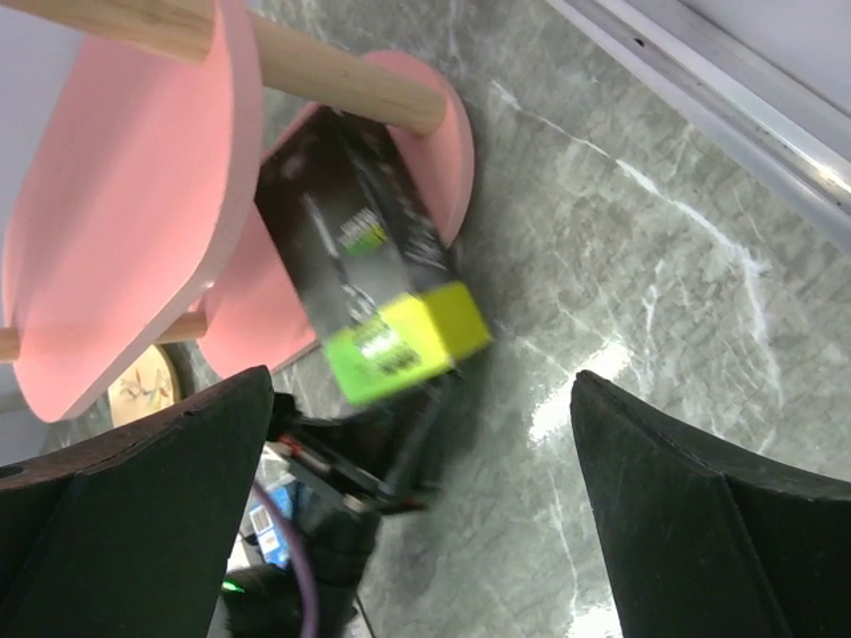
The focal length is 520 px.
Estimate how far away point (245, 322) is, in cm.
51.8
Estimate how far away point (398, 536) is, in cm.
44.7
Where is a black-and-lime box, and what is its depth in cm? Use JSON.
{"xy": [394, 318], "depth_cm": 33.0}
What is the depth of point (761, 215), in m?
0.270
